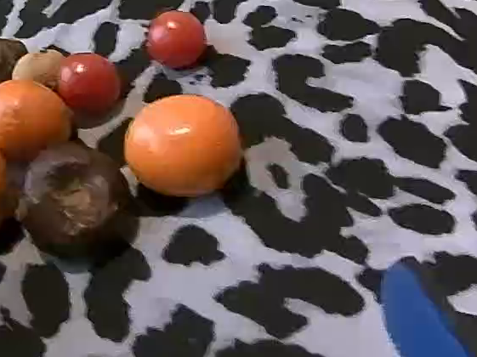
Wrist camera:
Operator: Looking at the picture, what's the actual width of the dark brown wrinkled fruit at (76, 194)? Answer in millimetres.
Robot: Around 40 mm
Operator: What depth would a depth sensor at the camera report for the dark brown wrinkled fruit at (76, 194)? Answer in millimetres.
Robot: Around 180 mm
